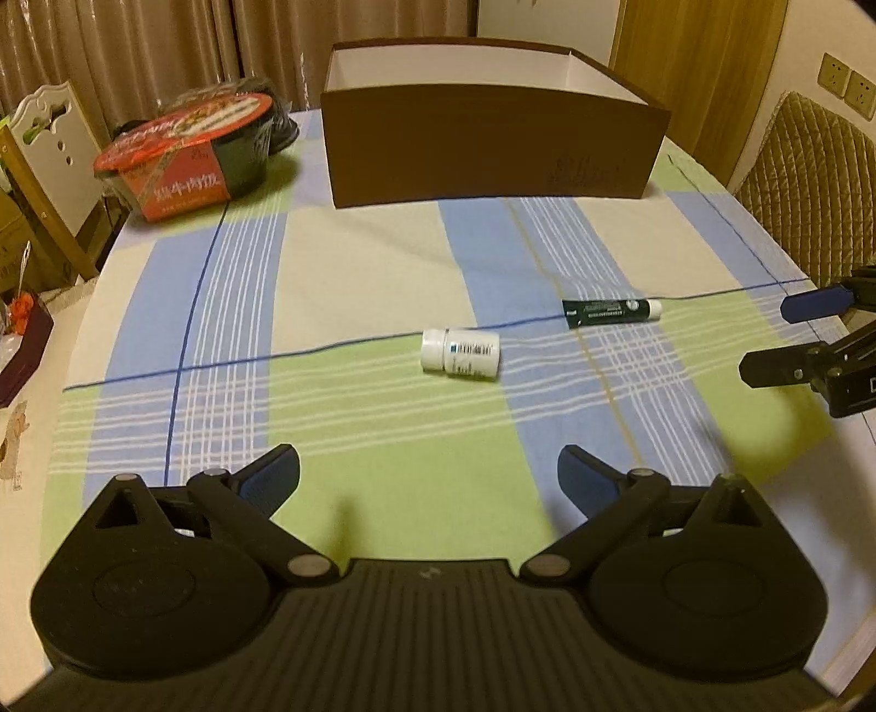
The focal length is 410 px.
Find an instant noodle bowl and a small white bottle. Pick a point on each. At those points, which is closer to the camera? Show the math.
Instant noodle bowl: pixel (202, 154), depth ≈ 30.2 cm
Small white bottle: pixel (460, 352), depth ≈ 24.3 cm
Depths: 24.3 < 30.2
Closer: small white bottle
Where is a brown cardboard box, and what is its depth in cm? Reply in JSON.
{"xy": [442, 117], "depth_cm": 30.5}
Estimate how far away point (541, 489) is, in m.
0.21
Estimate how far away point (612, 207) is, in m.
0.39
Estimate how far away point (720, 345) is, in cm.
27.6
